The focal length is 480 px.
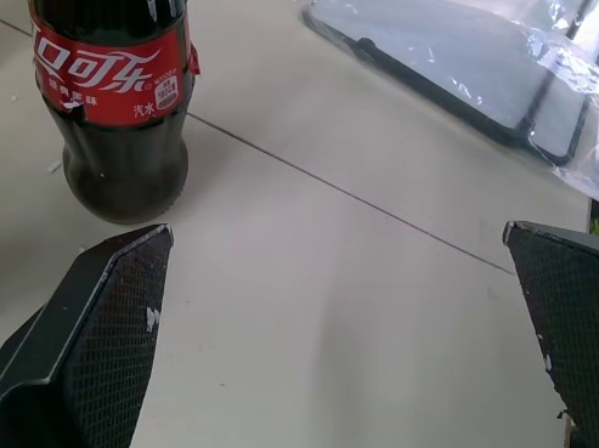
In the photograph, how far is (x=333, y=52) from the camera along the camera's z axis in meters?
0.33

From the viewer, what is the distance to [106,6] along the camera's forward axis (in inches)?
5.27

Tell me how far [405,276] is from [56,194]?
181 mm

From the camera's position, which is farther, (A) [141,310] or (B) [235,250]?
(B) [235,250]

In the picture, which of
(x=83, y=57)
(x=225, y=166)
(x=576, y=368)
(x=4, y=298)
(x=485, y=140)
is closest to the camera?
(x=576, y=368)

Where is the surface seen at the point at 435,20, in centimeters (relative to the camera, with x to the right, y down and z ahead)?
(9.7, -14.7, 34.6)

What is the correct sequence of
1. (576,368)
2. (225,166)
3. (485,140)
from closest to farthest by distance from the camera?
(576,368)
(225,166)
(485,140)

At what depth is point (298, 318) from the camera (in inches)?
9.03

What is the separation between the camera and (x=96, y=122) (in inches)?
6.46

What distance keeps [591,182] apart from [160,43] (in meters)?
0.30

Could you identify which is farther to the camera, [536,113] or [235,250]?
[536,113]

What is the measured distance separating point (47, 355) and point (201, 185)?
19.7cm

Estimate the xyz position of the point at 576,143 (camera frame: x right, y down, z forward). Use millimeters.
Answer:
(189, -55, 338)

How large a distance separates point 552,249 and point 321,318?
15.4 centimetres

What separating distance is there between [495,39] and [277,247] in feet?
0.79

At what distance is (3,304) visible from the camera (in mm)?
193

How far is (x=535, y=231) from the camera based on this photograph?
0.09 m

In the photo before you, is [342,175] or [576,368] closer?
[576,368]

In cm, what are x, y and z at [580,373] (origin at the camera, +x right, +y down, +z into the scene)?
(4.4, 2.4, 7.9)

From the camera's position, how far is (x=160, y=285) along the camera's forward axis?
0.298 feet

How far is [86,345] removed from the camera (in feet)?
0.20

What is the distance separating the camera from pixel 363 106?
31.6cm
